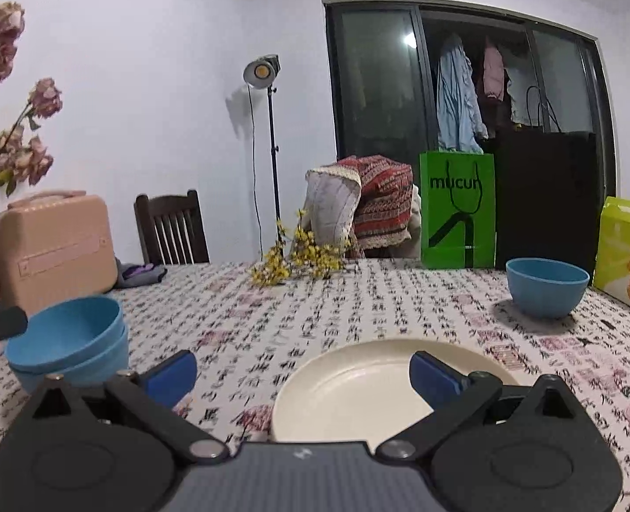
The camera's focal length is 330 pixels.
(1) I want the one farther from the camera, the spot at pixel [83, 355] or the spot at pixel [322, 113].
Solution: It would be the spot at pixel [322, 113].
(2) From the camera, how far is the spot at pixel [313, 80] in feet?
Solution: About 6.7 feet.
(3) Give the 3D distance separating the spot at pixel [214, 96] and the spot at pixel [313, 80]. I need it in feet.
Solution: Around 2.4 feet, point to point.
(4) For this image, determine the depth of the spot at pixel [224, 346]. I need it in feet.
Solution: 1.4 feet from the camera.
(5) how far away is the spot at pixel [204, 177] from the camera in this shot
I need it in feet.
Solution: The spot at pixel [204, 177] sits about 5.3 feet away.
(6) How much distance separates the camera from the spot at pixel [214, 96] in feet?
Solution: Somewhere near 5.5 feet.
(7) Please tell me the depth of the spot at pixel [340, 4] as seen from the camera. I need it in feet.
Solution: It's about 6.4 feet away.
